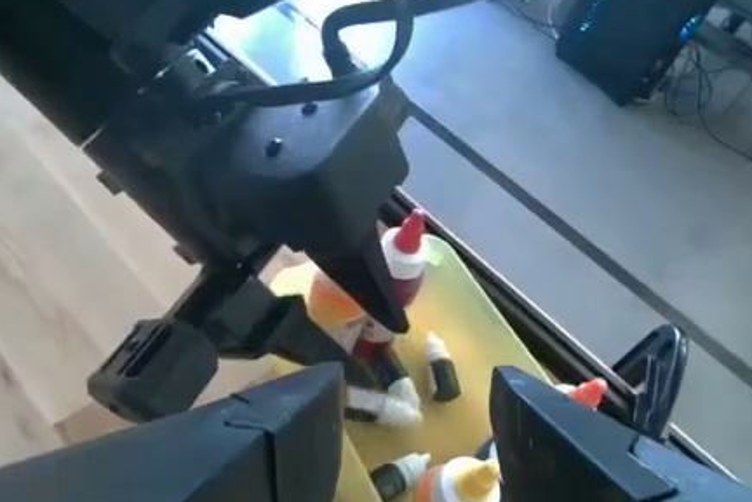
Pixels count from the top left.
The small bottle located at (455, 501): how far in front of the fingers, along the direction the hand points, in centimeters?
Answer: 9.3 cm.
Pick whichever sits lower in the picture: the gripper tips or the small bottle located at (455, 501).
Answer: The small bottle located at (455, 501).
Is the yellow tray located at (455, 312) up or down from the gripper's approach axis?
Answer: Down.
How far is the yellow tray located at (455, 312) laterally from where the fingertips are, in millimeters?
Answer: Right by 44 mm.
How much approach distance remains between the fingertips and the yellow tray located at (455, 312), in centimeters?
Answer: 25.2 cm.
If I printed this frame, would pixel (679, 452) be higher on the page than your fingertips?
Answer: No.
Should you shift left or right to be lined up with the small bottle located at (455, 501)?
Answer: Right.
